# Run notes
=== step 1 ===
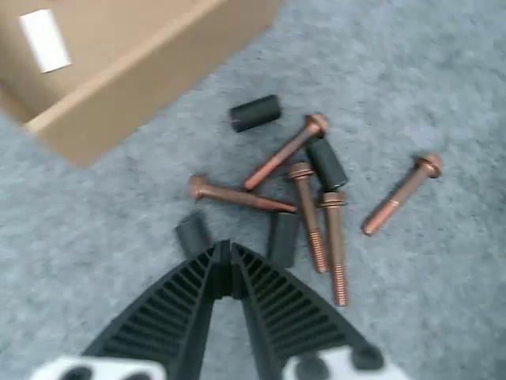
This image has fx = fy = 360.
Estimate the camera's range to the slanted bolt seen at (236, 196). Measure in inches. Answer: 9.4 inches.
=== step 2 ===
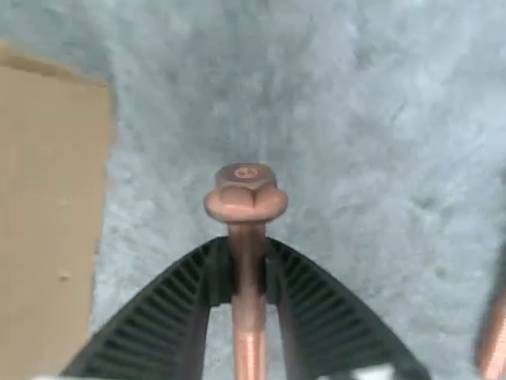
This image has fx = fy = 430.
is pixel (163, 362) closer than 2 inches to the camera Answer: No.
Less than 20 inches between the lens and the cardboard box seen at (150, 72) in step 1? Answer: Yes.
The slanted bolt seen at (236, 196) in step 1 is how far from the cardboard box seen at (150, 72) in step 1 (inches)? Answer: 3.6 inches.
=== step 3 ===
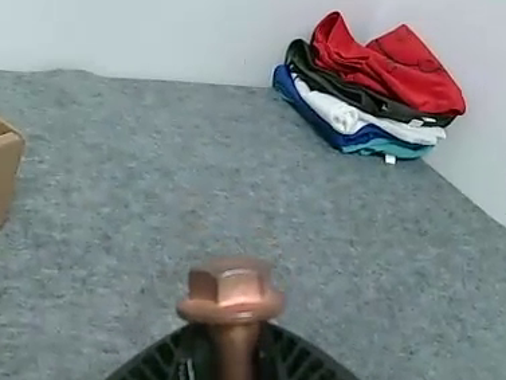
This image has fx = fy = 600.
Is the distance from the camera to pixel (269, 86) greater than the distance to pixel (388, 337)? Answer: Yes.
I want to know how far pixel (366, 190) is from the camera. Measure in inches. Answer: 24.4 inches.
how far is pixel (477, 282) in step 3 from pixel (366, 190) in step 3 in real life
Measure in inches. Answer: 5.6 inches.
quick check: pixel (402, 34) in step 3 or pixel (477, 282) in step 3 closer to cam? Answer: Pixel (477, 282) in step 3.
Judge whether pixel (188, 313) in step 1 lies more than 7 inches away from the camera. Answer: No.
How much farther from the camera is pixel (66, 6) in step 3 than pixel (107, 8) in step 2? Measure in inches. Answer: 14.2 inches.
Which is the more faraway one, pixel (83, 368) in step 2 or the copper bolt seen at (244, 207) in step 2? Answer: The copper bolt seen at (244, 207) in step 2.
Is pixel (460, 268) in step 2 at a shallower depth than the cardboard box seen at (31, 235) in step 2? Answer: No.
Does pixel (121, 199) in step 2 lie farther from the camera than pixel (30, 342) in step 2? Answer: Yes.
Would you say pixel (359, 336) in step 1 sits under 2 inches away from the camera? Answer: No.
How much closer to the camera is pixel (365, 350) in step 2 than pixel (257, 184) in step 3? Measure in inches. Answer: 17.8 inches.
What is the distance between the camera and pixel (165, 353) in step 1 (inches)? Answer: 3.2 inches.
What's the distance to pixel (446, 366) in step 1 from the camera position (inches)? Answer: 9.3 inches.
